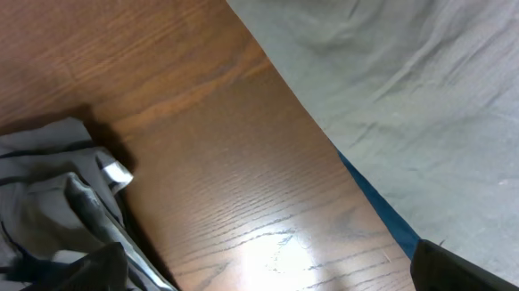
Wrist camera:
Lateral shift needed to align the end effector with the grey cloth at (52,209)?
Left: 24.1 centimeters.
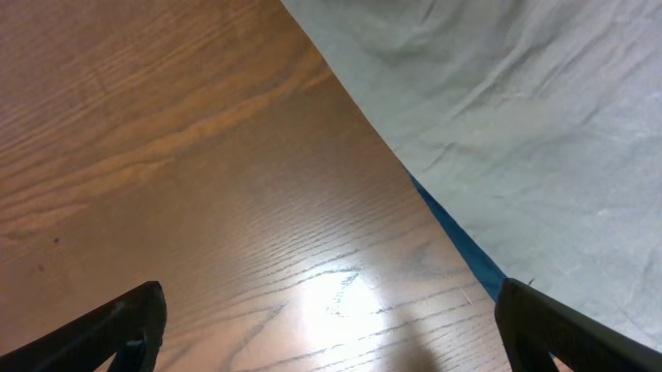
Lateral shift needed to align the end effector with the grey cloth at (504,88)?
Right: 15.2 centimeters.
